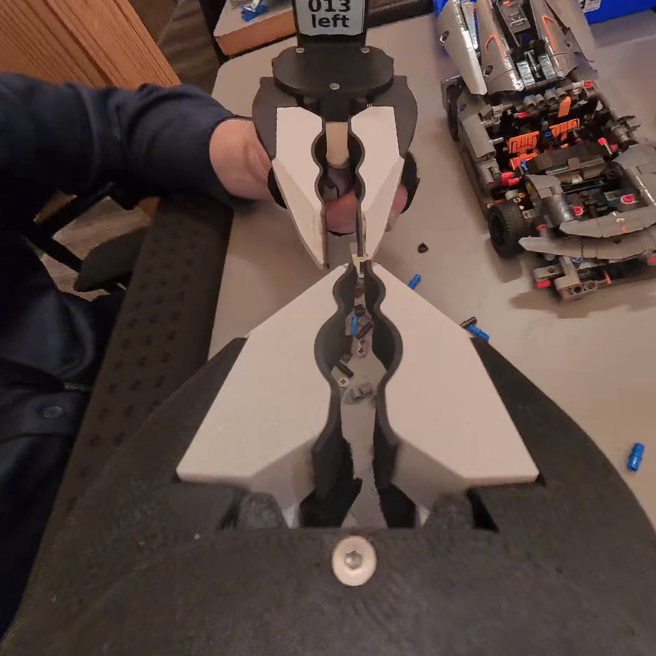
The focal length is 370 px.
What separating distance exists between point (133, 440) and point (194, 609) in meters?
0.035

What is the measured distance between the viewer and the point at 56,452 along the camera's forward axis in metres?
0.323

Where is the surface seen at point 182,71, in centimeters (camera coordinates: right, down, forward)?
(-102.6, -187.1, 266.4)

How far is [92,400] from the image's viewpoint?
13.42 inches

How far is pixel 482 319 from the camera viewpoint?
27.3 cm

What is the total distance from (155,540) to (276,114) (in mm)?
206

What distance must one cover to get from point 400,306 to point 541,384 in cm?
18.5

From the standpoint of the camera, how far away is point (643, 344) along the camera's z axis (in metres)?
0.226

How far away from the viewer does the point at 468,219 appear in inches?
12.50

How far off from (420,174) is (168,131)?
252 mm

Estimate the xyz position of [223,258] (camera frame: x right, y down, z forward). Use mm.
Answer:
(-106, -77, 399)

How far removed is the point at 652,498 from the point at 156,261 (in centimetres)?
44.0

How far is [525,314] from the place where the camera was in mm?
262

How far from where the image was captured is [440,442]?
0.069 meters

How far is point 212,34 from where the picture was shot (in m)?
1.109

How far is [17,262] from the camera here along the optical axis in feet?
1.173

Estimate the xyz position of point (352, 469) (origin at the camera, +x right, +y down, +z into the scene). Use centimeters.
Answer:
(1.9, 9.2, 25.8)

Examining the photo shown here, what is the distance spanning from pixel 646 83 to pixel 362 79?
0.320 metres
